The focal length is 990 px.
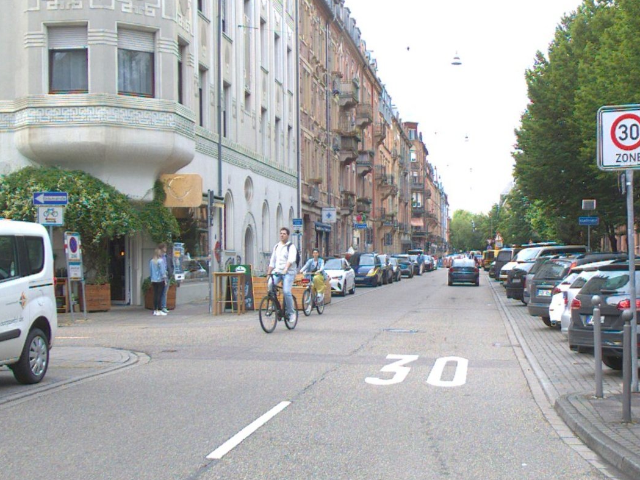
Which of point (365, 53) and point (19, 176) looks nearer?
point (19, 176)

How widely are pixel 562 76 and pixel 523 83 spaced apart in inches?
160

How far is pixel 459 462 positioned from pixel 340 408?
288cm

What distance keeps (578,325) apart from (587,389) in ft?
5.43

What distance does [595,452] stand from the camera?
776 centimetres

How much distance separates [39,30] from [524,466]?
72.4ft

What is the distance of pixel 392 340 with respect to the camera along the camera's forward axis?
1878cm

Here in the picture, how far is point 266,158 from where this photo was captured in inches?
1677

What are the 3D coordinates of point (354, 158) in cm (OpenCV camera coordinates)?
(232, -526, 6681)

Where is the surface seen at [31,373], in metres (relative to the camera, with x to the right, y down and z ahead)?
(-3.37, 1.49, 11.76)

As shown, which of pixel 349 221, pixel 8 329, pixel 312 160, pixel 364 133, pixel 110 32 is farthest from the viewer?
pixel 364 133

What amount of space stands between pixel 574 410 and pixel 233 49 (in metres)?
29.6

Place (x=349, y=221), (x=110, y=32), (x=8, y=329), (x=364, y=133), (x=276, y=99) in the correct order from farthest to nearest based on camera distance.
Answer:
(x=364, y=133), (x=349, y=221), (x=276, y=99), (x=110, y=32), (x=8, y=329)

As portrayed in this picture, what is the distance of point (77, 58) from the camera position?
2665 centimetres

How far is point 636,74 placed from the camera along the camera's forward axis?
86.2 ft

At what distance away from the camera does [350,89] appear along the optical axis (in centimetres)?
6462

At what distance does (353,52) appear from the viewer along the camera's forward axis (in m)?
71.8

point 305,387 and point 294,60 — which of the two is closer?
point 305,387

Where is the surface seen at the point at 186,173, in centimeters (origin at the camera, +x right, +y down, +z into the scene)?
(-409, -194, 3072)

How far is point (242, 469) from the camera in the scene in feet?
23.5

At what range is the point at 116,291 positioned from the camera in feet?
99.9

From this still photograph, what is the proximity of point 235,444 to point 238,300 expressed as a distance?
56.9 ft

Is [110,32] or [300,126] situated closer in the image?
[110,32]
